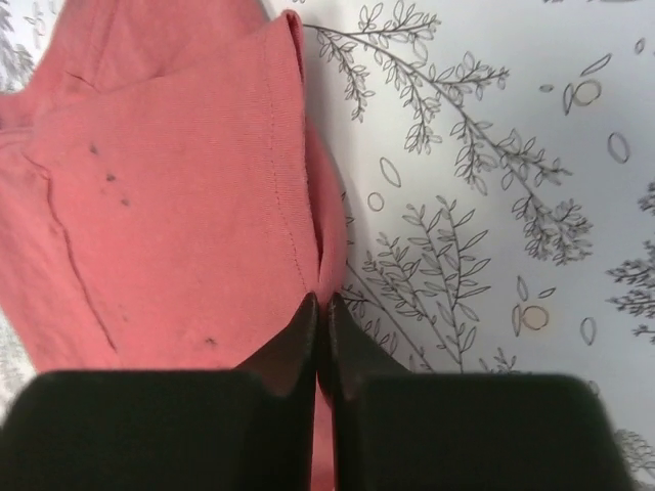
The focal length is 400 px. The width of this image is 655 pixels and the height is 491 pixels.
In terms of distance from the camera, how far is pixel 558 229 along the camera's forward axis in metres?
0.113

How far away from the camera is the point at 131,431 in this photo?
31mm

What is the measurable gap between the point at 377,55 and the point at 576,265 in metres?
0.088

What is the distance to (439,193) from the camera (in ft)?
0.419

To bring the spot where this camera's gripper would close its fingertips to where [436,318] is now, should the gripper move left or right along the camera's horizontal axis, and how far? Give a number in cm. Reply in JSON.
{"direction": "right", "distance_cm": 3.8}

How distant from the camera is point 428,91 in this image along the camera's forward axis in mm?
123

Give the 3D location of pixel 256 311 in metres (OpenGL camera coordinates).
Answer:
(-0.030, -0.026, -0.169)

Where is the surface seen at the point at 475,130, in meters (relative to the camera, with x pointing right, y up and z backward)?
(0.044, 0.036, -0.119)

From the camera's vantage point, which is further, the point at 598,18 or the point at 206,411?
the point at 598,18

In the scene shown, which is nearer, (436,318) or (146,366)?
(436,318)

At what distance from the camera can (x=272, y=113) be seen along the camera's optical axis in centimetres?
14.2

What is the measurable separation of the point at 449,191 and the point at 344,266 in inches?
1.80

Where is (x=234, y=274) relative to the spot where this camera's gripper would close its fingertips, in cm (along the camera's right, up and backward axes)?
(-3.8, 0.9, -2.1)

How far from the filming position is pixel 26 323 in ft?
0.872

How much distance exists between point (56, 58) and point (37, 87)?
0.088 ft

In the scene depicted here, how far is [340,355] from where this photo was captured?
0.088 metres

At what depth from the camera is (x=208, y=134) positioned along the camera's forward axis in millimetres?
160

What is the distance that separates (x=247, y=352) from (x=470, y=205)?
112 mm

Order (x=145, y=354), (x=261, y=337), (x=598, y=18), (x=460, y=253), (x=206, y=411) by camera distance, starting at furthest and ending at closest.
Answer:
(x=145, y=354) > (x=261, y=337) > (x=460, y=253) > (x=598, y=18) > (x=206, y=411)

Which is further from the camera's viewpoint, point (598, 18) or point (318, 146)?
point (318, 146)

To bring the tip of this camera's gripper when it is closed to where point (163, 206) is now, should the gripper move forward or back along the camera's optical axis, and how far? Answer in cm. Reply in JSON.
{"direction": "forward", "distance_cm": 3.2}

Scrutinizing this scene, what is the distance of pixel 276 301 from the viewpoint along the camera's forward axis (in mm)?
162

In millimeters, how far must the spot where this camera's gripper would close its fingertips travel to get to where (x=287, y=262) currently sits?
21

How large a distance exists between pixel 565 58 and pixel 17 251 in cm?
30.3

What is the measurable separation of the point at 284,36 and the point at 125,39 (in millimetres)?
87

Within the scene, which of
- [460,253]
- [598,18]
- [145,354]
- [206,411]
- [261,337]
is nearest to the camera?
[206,411]

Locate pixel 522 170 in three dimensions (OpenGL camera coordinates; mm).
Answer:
(56, 23, -115)
